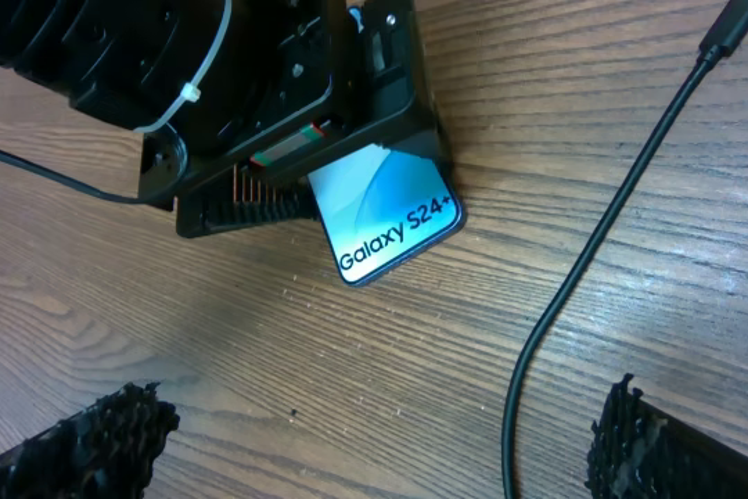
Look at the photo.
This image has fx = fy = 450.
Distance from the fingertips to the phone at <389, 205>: 14.9cm.
